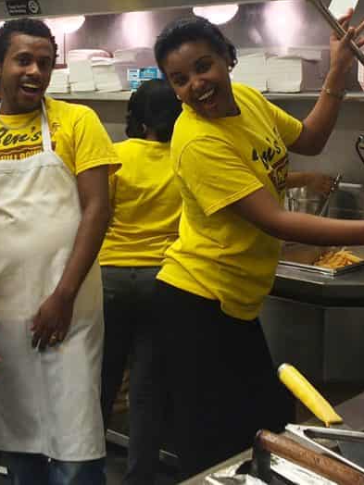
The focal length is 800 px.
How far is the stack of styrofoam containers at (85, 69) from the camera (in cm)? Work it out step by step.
Endpoints: (67, 58), (110, 58)
Real size ≈ 22.8 cm
Size in the image = 110 - 67 = 43 px
Depth = focal length × real size / size in the image = 800 × 22.8 / 43 = 424.2 cm
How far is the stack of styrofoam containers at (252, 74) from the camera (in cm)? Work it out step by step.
Endpoints: (261, 51), (261, 92)
Real size ≈ 18.0 cm
Size in the image = 92 - 51 = 41 px
Depth = focal length × real size / size in the image = 800 × 18.0 / 41 = 351.2 cm
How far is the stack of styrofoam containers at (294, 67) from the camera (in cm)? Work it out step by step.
Endpoints: (267, 67), (327, 67)
Real size ≈ 26.0 cm
Size in the image = 327 - 267 = 60 px
Depth = focal length × real size / size in the image = 800 × 26.0 / 60 = 346.7 cm
